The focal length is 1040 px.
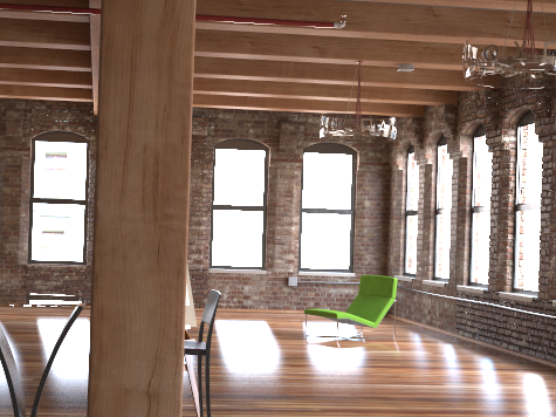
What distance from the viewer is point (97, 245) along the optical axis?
124 inches

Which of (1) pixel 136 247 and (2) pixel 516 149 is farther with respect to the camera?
(2) pixel 516 149

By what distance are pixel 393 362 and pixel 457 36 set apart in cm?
341

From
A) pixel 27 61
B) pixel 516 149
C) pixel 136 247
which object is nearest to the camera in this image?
pixel 136 247

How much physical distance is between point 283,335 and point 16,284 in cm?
530

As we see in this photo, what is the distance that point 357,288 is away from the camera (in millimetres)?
17321

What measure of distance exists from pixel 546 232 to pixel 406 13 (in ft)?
10.6

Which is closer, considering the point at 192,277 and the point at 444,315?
the point at 444,315

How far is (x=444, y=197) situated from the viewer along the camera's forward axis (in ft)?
49.9

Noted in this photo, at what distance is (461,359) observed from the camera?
447 inches

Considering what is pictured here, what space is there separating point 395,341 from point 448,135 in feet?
9.98

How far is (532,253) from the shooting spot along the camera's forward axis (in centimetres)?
1206

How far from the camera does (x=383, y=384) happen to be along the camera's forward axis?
9.11 m

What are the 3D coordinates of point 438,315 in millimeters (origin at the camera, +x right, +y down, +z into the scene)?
(2248, 1508, 14706)

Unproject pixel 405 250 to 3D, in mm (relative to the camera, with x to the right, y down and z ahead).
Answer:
(2053, 673, 16878)

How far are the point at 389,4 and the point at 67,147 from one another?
8.57 meters

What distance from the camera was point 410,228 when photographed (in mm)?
16709

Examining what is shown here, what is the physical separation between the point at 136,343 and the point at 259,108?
12214 mm

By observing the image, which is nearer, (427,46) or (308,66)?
(427,46)

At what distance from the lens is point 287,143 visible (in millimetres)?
17028

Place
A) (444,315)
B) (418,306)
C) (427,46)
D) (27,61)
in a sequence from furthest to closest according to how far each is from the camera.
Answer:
(418,306)
(444,315)
(27,61)
(427,46)

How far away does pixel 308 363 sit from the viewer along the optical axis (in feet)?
34.1

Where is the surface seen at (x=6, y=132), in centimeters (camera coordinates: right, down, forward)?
(-431, -120, 1626)
